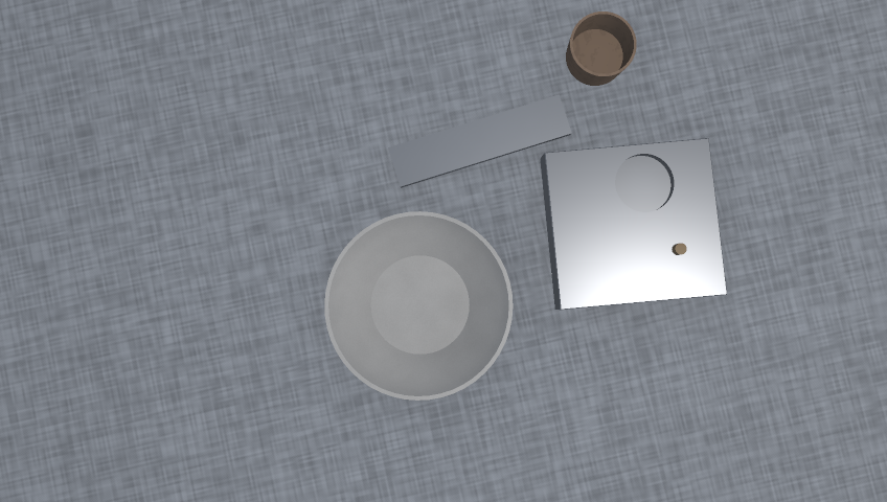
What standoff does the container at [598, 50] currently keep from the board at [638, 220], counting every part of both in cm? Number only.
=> 4.0
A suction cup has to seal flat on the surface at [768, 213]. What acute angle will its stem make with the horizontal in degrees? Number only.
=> 90
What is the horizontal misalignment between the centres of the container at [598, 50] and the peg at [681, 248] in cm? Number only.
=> 12.5
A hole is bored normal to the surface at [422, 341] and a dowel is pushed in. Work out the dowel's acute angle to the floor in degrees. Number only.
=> 90
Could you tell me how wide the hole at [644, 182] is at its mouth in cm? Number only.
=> 3.4
